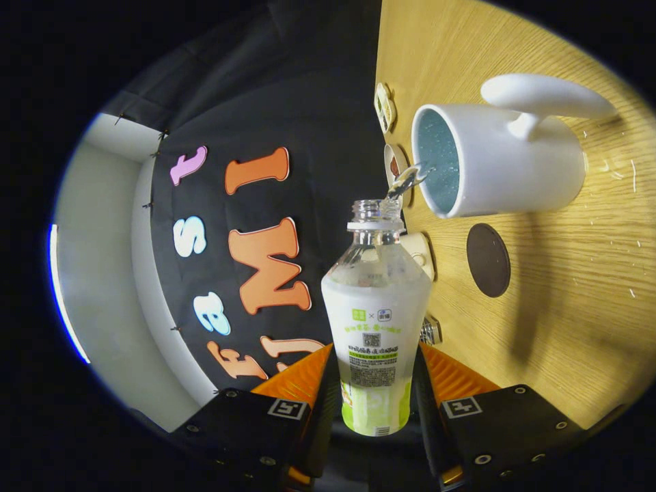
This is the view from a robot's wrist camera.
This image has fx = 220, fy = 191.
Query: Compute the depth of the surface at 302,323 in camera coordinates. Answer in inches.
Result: From the lens, the surface at 302,323 is about 29.6 in away.
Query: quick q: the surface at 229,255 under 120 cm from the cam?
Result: yes
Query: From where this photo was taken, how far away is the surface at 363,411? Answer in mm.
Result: Looking through the camera, the surface at 363,411 is about 108 mm away.
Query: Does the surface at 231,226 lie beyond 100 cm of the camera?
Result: no
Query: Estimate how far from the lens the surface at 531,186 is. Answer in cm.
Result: The surface at 531,186 has a depth from the camera of 5.7 cm.
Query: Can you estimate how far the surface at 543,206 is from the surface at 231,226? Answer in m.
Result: distance from the surface at 231,226 to the surface at 543,206 is roughly 0.880 m
